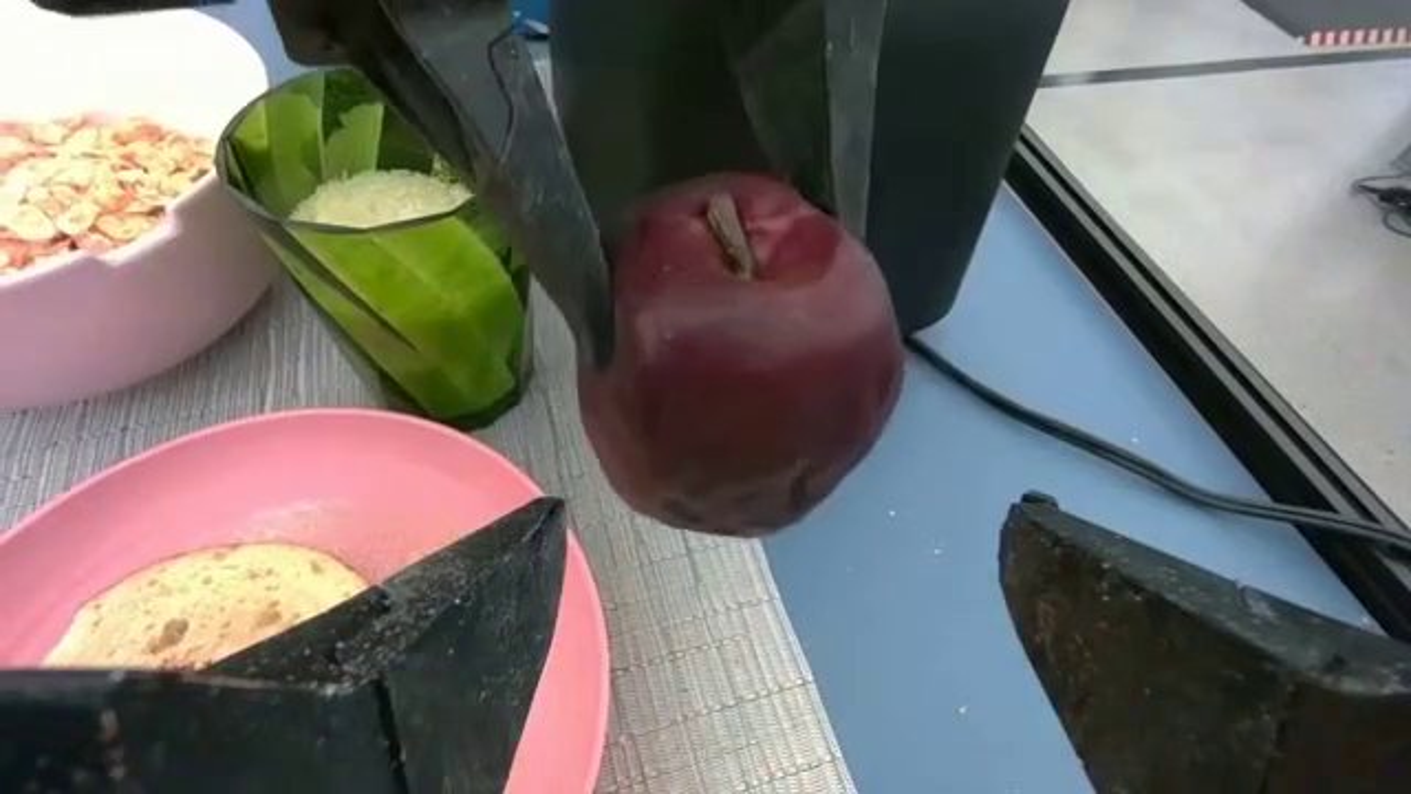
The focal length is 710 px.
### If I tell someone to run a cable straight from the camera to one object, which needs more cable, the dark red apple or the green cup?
the green cup

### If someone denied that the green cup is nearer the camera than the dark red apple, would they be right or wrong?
right

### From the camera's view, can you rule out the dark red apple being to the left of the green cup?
yes

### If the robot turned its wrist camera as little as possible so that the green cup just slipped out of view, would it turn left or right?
right

